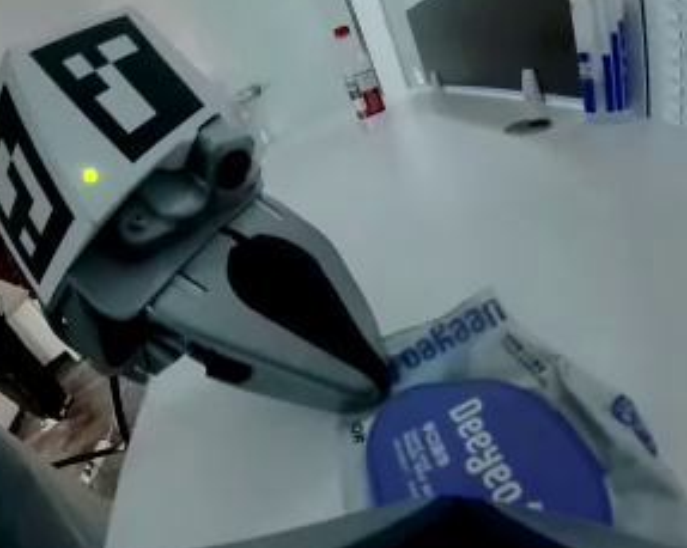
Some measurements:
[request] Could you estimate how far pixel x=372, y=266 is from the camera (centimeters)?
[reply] 29.3 centimeters
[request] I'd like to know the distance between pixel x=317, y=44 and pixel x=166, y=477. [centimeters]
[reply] 237.0 centimeters
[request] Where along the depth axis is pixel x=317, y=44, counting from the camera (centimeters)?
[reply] 206.1 centimeters
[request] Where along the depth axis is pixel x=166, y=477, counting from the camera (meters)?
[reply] 0.210 meters
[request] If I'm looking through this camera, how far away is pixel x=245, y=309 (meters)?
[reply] 0.152 meters
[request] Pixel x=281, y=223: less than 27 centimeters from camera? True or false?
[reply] true
